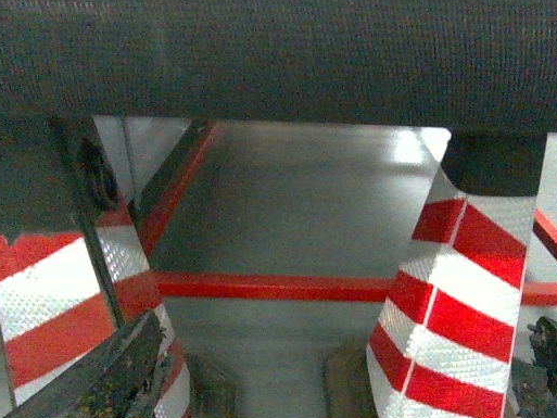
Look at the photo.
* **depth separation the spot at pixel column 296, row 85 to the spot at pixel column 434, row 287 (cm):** 41.9
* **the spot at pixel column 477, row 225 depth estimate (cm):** 53.3
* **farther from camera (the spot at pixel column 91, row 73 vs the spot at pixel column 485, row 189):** spot at pixel column 485, row 189
